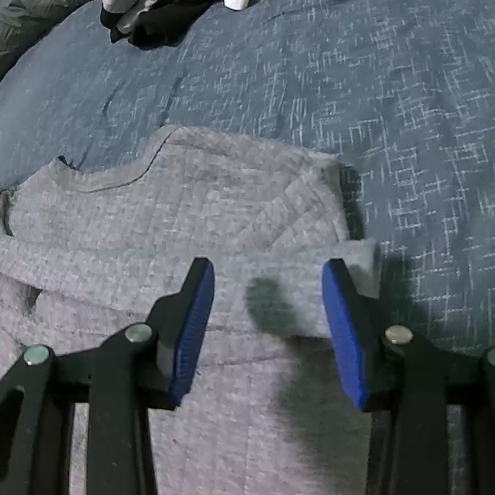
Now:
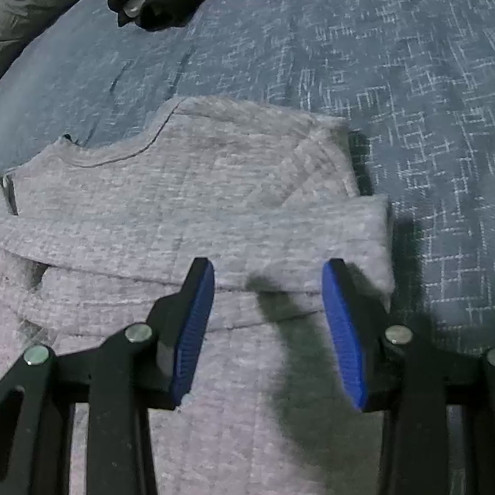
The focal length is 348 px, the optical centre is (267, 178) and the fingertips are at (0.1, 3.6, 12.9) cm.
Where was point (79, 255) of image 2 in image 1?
[72, 284]
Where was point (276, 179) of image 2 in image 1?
[266, 219]
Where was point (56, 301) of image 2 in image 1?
[50, 326]
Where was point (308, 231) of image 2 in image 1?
[296, 276]
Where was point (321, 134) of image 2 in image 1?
[313, 175]
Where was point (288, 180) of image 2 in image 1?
[279, 221]
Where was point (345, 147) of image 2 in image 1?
[336, 187]
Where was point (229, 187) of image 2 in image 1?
[221, 222]
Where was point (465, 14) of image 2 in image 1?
[461, 41]
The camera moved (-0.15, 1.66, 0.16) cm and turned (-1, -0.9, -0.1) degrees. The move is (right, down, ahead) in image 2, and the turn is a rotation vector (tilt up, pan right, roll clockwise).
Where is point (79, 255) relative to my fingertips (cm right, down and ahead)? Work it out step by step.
Match in image 1: (72, 284)
Lens distortion: too large to triangulate
Depth ≈ 18.1 cm
Right of the camera ≈ -11.2 cm
Down from the camera ≈ 4.6 cm
Offset = (right, down, depth) - fingertips = (-11.2, 4.6, 18.1) - (0.1, 3.6, 12.9) = (-11.3, 1.0, 5.2) cm
Between the fingers? no
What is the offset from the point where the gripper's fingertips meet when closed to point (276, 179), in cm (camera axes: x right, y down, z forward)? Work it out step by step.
Match in image 1: (266, 219)
Lens distortion: small
With the camera's turn undone = (266, 219) rotated by (1, 0.9, 0.1) degrees = (271, 213)
Disparity in y = 213 - 179 = 34 px
Pixels from centre = 213 - 178 = 35 px
Depth = (focal length · move down - pixels from centre · move ahead) / disparity = (348 · 1.66 - 35 · 0.16) / 34 = (577.68 - 5.6) / 34 = 572.08 / 34 = 16.8 cm
Right of the camera = (x - centre x) · depth / focal length = (276 - 267) · 16.8 / 348 = 0.4 cm
Down from the camera = (y - centre y) · depth / focal length = (179 - 178) · 16.8 / 348 = 0.0 cm
Offset = (right, down, depth) - fingertips = (0.4, 0.0, 16.8) - (0.1, 3.6, 12.9) = (0.3, -3.6, 3.9) cm
Between the fingers? no
